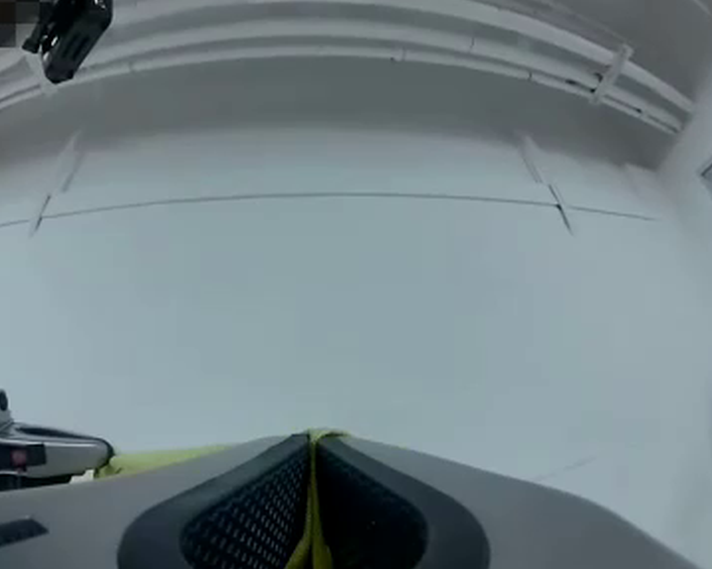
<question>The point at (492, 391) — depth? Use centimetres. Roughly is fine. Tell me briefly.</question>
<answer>The distance from the camera to the point at (492, 391) is 87 centimetres.</answer>
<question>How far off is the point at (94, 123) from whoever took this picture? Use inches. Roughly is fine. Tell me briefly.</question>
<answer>The estimated depth of the point at (94, 123) from the camera is 49 inches.</answer>
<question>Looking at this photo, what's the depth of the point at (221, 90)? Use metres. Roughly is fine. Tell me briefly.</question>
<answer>Seen from the camera, the point at (221, 90) lies at a depth of 1.43 metres.</answer>
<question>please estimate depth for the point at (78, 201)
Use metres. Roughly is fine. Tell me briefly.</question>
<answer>The depth of the point at (78, 201) is 0.96 metres.</answer>
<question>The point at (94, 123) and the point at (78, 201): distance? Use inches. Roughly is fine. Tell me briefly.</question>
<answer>The Euclidean distance from the point at (94, 123) to the point at (78, 201) measures 28 inches.</answer>
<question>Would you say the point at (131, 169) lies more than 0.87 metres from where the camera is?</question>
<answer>yes</answer>
